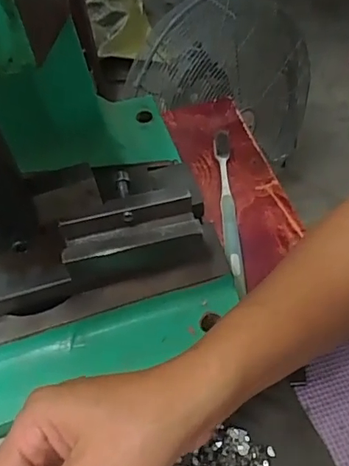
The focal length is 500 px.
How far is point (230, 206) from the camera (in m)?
0.439
